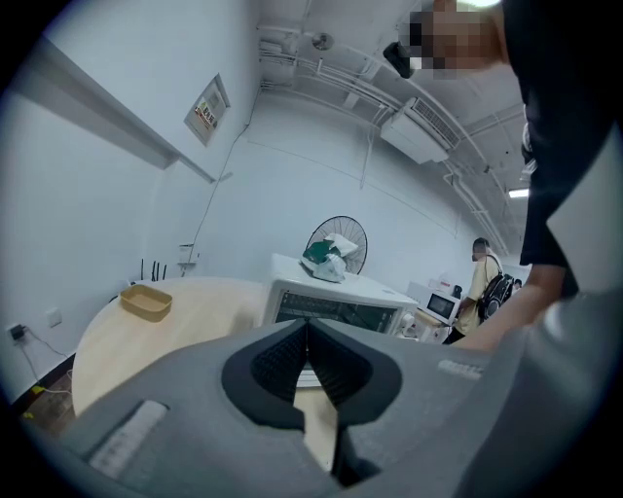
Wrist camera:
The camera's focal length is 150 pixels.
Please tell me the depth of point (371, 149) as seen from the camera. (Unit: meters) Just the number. 1.90
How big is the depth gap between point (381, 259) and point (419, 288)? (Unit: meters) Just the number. 0.70
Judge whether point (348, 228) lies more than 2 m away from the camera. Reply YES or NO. NO
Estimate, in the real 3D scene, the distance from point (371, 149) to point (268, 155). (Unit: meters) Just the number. 1.52
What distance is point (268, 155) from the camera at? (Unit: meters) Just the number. 1.68
